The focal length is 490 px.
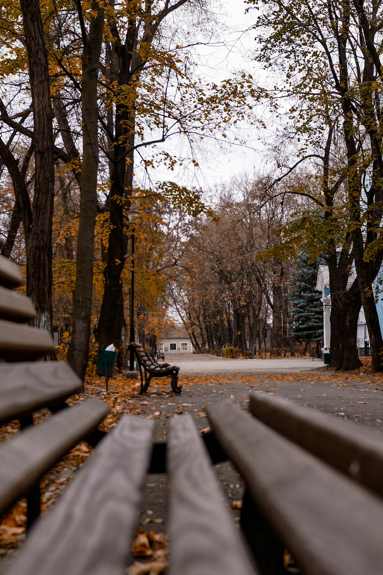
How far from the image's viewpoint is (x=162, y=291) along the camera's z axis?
60.5 feet

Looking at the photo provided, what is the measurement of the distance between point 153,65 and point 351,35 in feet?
21.6

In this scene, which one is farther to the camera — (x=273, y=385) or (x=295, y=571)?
(x=273, y=385)

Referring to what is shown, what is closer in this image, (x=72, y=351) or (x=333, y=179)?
(x=72, y=351)

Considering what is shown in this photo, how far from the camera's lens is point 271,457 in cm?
112

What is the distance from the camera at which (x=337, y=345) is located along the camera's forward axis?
18812 millimetres

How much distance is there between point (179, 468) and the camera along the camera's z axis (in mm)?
1426

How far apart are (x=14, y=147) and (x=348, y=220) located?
37.7 feet

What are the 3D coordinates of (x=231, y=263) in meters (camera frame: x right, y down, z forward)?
(2.77, -1.72, 34.03)

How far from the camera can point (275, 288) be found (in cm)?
3744

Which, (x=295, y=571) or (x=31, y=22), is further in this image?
(x=31, y=22)

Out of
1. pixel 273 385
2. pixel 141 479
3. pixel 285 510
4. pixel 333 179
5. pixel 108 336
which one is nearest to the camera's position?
pixel 285 510

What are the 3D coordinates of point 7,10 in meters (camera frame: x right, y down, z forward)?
(-4.36, -6.58, 11.55)

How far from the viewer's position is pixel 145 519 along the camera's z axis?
3.09 metres

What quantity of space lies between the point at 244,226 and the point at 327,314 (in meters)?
8.29

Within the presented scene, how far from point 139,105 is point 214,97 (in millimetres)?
2007

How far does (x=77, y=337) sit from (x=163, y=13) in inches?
462

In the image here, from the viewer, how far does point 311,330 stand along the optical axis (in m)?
34.6

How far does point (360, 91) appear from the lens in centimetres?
1282

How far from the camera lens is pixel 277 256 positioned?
595 inches

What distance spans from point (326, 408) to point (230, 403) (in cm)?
537

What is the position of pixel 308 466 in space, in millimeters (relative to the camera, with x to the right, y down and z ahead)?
(232, 357, 966)

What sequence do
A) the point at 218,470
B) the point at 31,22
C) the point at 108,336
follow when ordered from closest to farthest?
the point at 218,470 → the point at 31,22 → the point at 108,336
